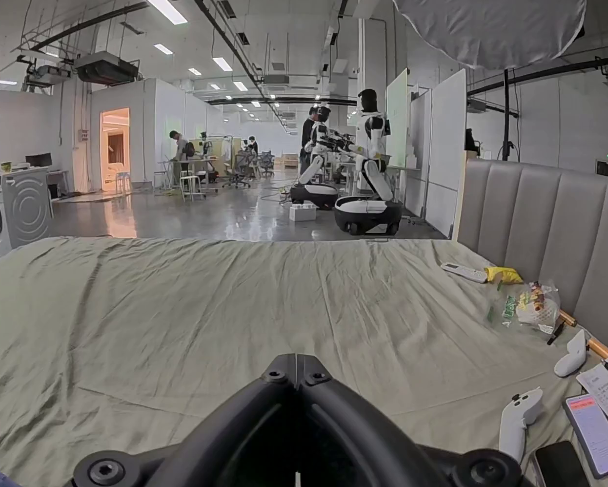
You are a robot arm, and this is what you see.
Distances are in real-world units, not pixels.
(1) How far is the spot at pixel (158, 108) to the spot at pixel (380, 444)? No need to be exact.
Solution: About 7.8 m.
(2) Looking at this photo, is the spot at pixel (252, 206) farther from the camera than the spot at pixel (76, 172)?
Solution: No.
(3) Tell me the distance from the viewpoint to the spot at pixel (158, 108). No need to be exact.
Solution: About 6.0 m.
(4) Range to the spot at pixel (172, 370)? No need to be exact.
Solution: About 0.4 m.
(5) is the spot at pixel (168, 135) behind the spot at pixel (380, 444) depth-wise
Solution: Yes.
